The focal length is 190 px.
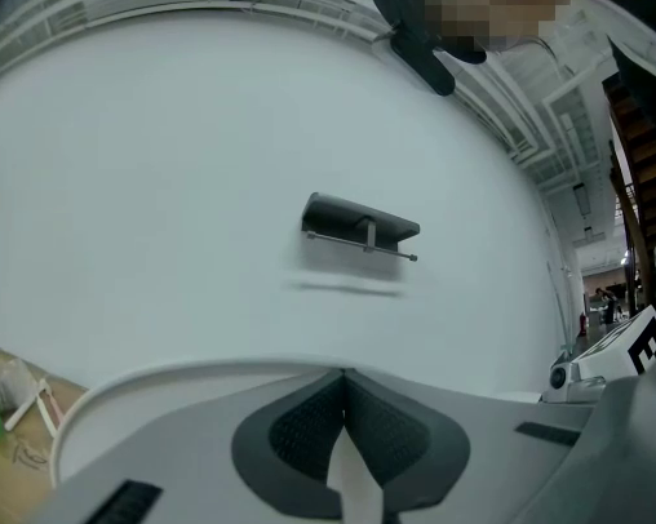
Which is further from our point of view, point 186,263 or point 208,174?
point 208,174

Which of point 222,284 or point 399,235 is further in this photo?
point 399,235

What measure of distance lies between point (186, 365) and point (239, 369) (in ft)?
0.339

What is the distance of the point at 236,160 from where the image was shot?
438 mm

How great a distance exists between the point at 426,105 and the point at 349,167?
92.9cm

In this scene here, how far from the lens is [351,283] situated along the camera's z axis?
1.503ft

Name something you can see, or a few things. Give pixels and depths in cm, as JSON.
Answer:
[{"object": "dark holder", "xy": [360, 223], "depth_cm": 44.3}]

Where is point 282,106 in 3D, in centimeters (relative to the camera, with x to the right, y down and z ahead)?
(-15.1, -50.1, 53.3)

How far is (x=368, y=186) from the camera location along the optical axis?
55.4 centimetres

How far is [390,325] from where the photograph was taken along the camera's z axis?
0.464 m

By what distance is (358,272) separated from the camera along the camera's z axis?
471 millimetres

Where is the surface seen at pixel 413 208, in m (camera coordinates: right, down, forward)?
(0.281, -0.180, 0.600)

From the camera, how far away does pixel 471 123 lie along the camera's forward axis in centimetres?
120.3

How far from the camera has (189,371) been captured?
29.7 centimetres

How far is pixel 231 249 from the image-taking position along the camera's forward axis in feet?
1.264

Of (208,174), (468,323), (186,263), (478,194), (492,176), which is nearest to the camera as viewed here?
(186,263)

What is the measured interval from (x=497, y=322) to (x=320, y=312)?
2.580 feet

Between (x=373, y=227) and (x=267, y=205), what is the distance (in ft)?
0.803
